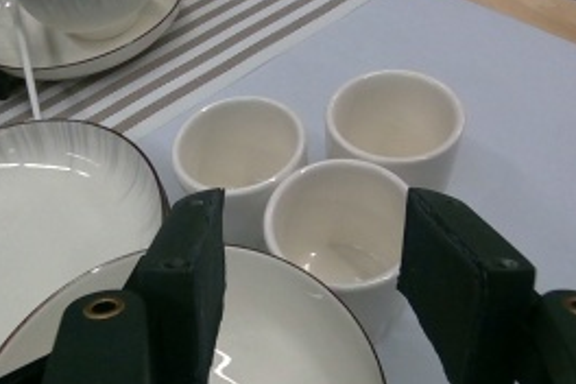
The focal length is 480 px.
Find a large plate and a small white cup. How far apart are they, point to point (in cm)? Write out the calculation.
Large plate: pixel (38, 201), depth ≈ 28.6 cm
Small white cup: pixel (393, 116), depth ≈ 25.1 cm
Difference in the image plane ≈ 21.1 cm
Depth difference = 28.6 - 25.1 = 3.5 cm
Straight-line distance = √(difference in the image plane² + depth difference²) = √(21.1² + 3.5²) = 21.4 cm
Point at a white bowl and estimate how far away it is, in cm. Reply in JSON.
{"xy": [88, 5], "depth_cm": 33.7}
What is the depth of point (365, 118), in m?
0.251
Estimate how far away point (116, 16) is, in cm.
35.6
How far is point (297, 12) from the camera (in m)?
0.400
